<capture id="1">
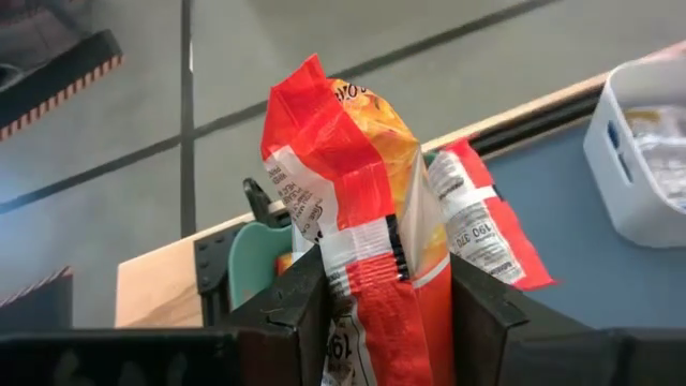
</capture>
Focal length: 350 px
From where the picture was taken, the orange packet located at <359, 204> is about 8.6 cm away.
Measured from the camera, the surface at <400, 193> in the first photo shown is 8.5 cm away.
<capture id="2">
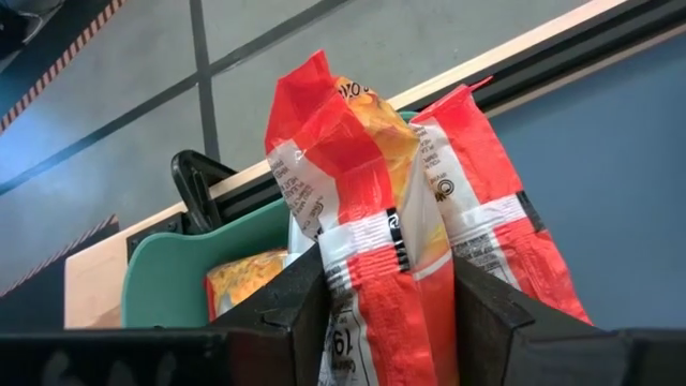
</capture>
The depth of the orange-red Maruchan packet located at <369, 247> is 8.1 cm.
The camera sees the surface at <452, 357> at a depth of 7.9 cm.
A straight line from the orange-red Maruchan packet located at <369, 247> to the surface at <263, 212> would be 14.4 cm long.
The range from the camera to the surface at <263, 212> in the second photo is 21.4 cm.
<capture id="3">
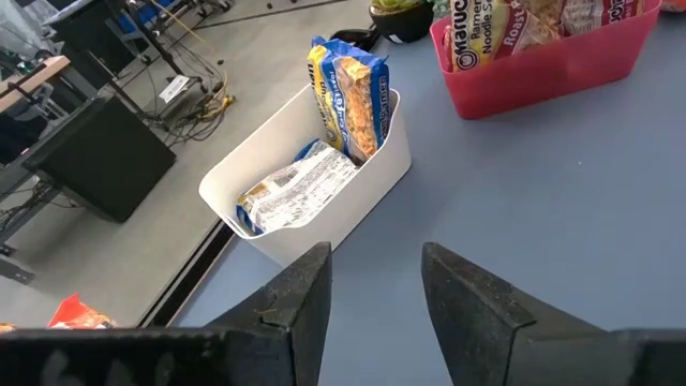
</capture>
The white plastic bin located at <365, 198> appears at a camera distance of 33.6 cm.
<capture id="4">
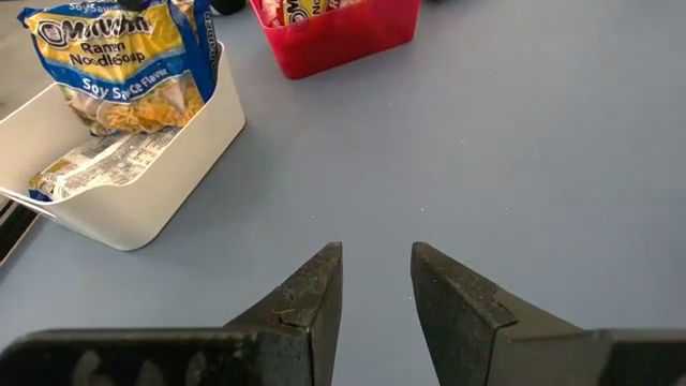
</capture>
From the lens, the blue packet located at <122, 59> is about 26.5 cm away.
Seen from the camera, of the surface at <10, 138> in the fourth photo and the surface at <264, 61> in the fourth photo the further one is the surface at <264, 61> in the fourth photo.
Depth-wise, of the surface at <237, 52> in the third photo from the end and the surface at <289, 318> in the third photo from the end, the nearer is the surface at <289, 318> in the third photo from the end.
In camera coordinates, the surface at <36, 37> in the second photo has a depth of 234.5 cm.
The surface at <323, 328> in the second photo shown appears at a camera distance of 8.6 cm.
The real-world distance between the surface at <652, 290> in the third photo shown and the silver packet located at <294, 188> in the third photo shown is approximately 29.5 cm.
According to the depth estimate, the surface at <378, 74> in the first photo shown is 155.5 cm from the camera.
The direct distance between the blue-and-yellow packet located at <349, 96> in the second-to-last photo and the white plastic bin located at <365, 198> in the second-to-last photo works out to 9.7 cm.
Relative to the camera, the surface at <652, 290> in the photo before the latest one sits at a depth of 21.8 cm.
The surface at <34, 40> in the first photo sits 247.1 cm from the camera.
